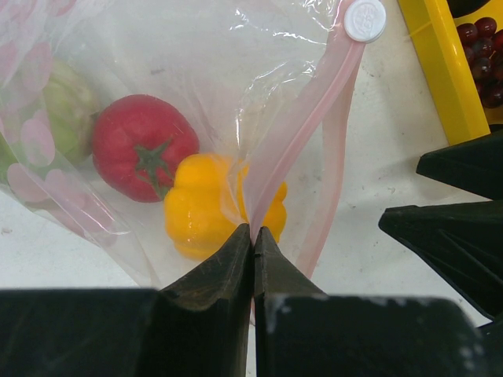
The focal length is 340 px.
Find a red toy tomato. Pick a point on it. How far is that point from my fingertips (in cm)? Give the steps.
Where the fingertips would meet: at (255, 231), depth ≈ 14.9 cm
Red toy tomato: at (145, 137), depth ≈ 24.0 cm
Ahead = object depth − fingertip depth = 24.0 − 14.9 = 9.1 cm
Right of the fingertips ≈ -8.1 cm
Down from the fingertips ≈ -5.6 cm
Distance = √(ahead² + right² + down²) = √(9.1² + (-8.1)² + (-5.6)²) = 13.4 cm
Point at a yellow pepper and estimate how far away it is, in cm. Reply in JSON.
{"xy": [205, 215], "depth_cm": 21.5}
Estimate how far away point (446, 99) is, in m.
0.328
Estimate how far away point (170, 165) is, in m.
0.249
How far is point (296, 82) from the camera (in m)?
0.325
